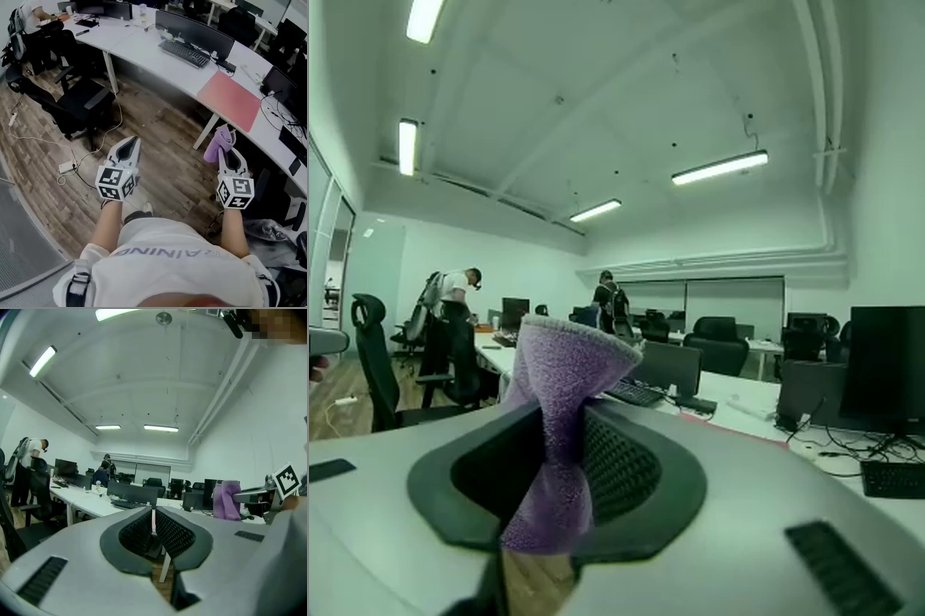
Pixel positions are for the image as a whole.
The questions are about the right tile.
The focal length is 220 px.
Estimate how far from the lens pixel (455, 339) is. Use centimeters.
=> About 135.9 centimeters.
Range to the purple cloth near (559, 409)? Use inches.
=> About 3.8 inches.
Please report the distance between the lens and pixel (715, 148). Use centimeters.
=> About 263.1 centimeters.
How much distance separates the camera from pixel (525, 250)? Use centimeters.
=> About 440.9 centimeters.
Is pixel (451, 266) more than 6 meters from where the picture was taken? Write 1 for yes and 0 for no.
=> 0
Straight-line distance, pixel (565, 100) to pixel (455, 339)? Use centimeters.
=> About 279.5 centimeters.
